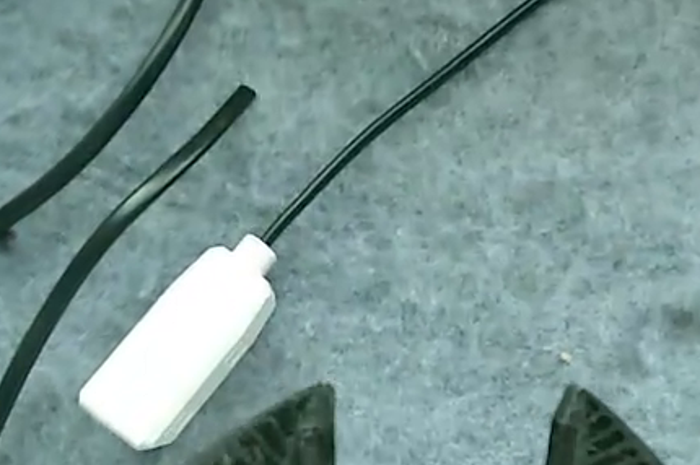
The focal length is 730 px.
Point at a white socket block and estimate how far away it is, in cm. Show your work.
Pixel: (179, 343)
Endpoints: (113, 432), (268, 248)
Apparent size = √((268 - 113)² + (432 - 248)²) = 241 px
Real size ≈ 5.7 cm
Distance from the camera = focal length × real size / apparent size = 730 × 5.7 / 241 = 17.3 cm
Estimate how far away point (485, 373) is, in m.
0.20
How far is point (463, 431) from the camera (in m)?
0.20
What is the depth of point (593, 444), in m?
0.11
